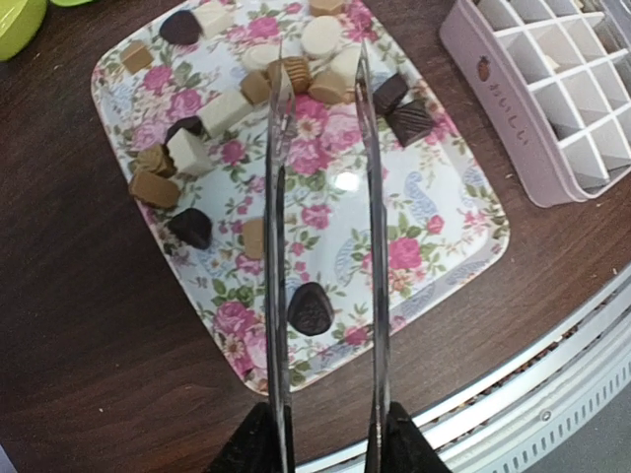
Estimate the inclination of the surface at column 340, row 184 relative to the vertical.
89 deg
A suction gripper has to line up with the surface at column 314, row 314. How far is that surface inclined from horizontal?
4 deg
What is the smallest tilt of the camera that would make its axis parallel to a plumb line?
2 deg
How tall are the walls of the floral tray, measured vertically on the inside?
1.2 centimetres
